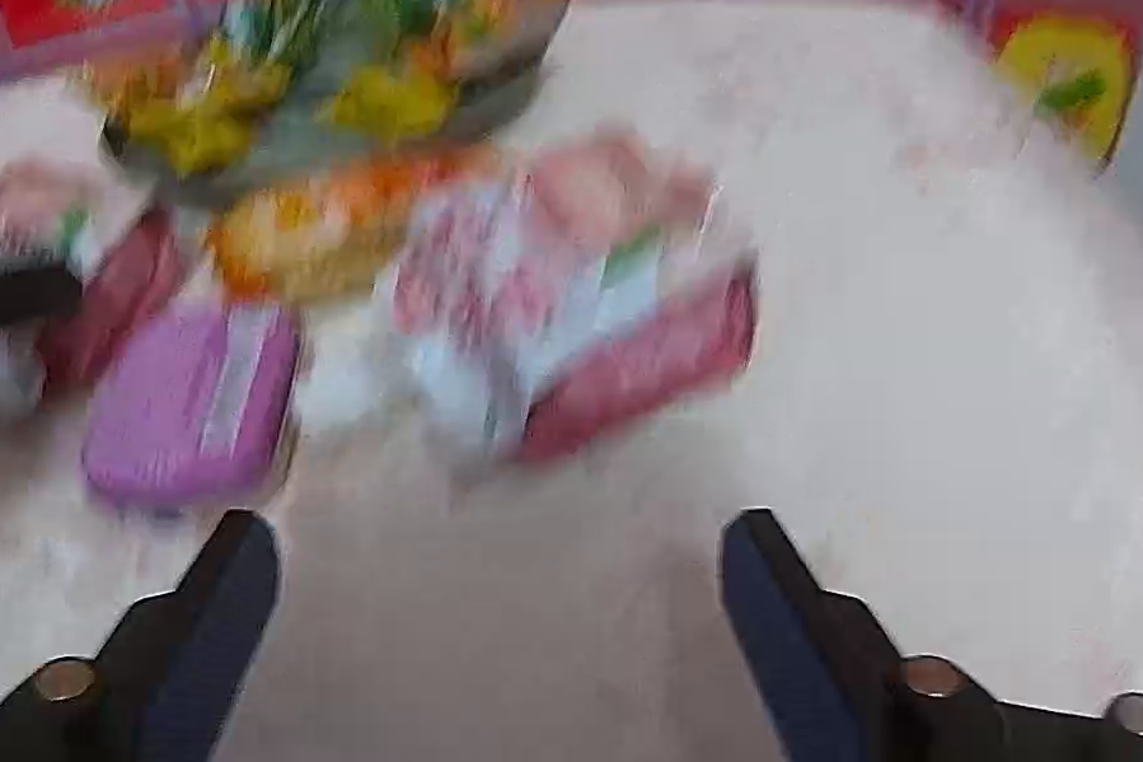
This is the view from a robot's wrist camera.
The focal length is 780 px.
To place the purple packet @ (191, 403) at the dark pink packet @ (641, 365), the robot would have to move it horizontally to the right in the image.
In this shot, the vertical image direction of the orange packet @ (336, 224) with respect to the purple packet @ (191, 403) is up.
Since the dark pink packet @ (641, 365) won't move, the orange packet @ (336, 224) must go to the right in the image to meet it.
